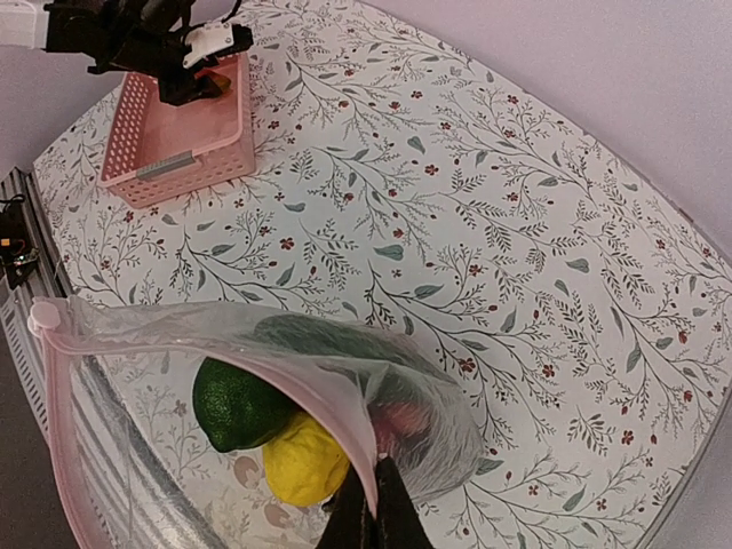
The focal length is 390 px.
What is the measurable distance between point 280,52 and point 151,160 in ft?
0.950

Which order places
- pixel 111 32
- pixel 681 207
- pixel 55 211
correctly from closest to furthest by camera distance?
pixel 111 32
pixel 681 207
pixel 55 211

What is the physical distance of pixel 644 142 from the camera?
0.437 m

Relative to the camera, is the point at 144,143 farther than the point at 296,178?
Yes

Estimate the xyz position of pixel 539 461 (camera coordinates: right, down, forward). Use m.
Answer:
(0.175, 0.193, 0.340)

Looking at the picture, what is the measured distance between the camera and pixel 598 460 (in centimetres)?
33.3

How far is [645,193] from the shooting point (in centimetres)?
44.8

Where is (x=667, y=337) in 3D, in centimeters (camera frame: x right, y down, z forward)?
(36.4, 8.0, 37.3)

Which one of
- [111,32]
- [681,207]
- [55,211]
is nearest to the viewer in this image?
[111,32]

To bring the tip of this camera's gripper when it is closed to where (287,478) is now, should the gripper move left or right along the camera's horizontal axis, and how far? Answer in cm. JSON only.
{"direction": "left", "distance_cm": 5.5}

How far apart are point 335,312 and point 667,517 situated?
1.529 ft

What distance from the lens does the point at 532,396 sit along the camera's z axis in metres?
0.366

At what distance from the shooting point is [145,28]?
334 mm

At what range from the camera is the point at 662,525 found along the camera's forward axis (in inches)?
11.48

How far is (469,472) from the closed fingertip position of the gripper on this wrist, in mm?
303

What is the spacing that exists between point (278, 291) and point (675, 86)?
549 mm

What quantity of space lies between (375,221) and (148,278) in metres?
0.298

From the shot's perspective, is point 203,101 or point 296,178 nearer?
point 296,178

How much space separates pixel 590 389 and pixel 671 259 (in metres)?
0.223

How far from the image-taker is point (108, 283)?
1.466 feet

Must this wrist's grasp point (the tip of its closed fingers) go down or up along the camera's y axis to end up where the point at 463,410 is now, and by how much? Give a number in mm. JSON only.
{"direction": "down", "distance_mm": 84}

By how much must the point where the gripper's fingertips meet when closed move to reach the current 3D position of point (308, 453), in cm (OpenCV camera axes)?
(-4.0, 6.5, 13.8)

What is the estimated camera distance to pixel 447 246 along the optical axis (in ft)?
1.428

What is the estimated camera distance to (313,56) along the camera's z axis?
58.2 cm

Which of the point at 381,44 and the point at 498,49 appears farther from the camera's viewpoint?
the point at 381,44

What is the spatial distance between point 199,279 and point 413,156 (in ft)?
1.014

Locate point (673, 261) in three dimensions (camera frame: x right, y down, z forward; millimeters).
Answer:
(405, -14, 409)
